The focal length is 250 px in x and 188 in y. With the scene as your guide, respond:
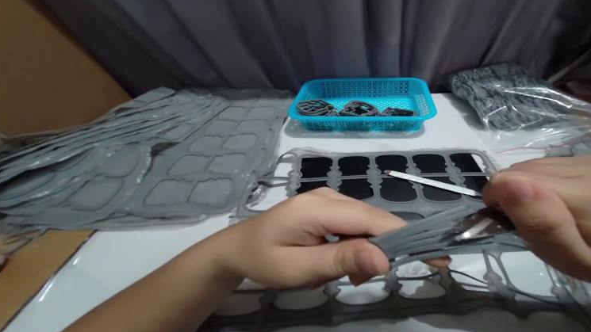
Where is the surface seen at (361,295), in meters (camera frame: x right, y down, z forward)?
(0.072, 0.177, 0.292)

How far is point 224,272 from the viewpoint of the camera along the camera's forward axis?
178mm

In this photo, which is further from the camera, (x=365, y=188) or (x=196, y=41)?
(x=196, y=41)

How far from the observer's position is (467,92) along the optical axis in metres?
0.44

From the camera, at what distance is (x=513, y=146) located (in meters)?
0.38

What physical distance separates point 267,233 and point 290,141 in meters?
0.37

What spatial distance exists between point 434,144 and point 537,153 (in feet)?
0.56

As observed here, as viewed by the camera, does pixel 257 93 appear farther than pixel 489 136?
Yes

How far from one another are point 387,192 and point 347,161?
0.337 feet

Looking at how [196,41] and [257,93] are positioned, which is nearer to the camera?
[196,41]

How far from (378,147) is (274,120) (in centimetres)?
22.5

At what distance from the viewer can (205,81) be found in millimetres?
641

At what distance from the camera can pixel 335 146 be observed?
0.47m

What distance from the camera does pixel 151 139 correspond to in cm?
53.3

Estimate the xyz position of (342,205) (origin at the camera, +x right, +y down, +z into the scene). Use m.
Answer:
(0.024, 0.026, 0.131)

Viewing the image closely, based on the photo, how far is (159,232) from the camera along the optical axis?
410mm

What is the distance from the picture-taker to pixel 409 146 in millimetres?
432

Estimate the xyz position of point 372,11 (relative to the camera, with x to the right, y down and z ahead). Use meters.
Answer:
(0.131, -0.370, 0.386)

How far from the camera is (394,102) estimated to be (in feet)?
1.79

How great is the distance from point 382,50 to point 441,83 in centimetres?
20.9

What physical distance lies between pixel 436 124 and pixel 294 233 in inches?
17.84

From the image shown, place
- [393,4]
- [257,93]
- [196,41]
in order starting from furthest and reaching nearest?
[257,93]
[196,41]
[393,4]

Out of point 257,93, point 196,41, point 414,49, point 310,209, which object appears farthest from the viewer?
point 257,93
